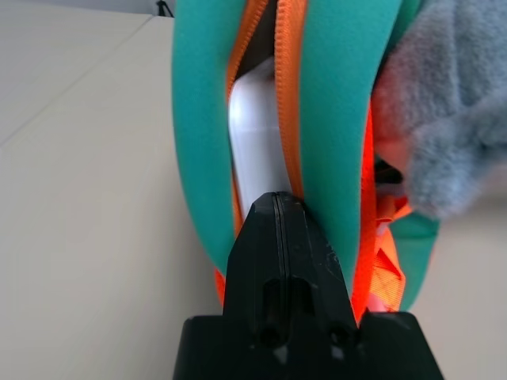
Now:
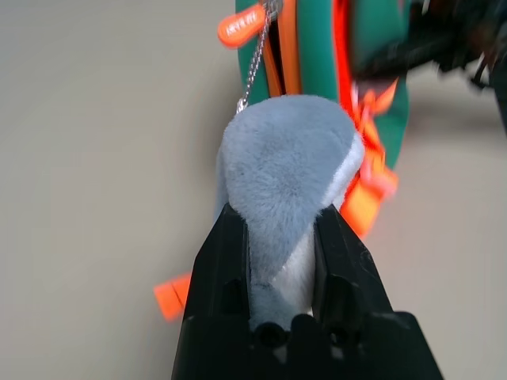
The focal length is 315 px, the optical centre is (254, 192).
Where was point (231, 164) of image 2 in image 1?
moved
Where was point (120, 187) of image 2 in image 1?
[43, 312]
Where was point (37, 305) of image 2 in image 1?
out of view
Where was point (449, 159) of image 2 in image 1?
[465, 258]
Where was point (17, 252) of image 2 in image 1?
out of view
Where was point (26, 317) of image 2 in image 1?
out of view
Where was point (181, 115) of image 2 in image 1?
[135, 202]
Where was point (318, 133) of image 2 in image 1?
moved
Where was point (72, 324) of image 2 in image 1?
out of view
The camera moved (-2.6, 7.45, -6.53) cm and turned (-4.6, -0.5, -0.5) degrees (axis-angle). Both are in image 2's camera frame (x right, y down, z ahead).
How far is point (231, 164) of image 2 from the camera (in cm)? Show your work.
Match in image 1: it moved, so can't triangulate
Estimated depth ≈ 10.9 cm
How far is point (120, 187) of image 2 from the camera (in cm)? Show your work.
Match in image 1: (43, 312)
Lens distortion: small
Corrected for the turn = (43, 312) rotated by (4.6, 0.5, 0.5) degrees = (52, 282)
Disparity in y = 282 - 187 = 95 px
Pixels from centre = 282 - 192 = 90 px
Depth = (focal length × move down - pixels from centre × move ahead) / disparity = (315 × 7.45 - 90 × (-6.53)) / 95 = (2346.75 - (-587.7)) / 95 = 2934.45 / 95 = 30.9 cm
